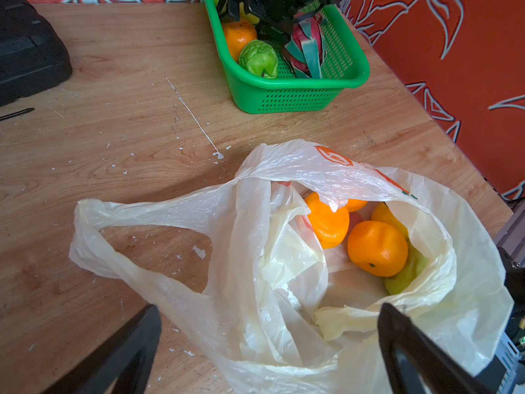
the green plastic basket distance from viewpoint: 41.9 cm
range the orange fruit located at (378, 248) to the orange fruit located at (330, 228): 6.6 cm
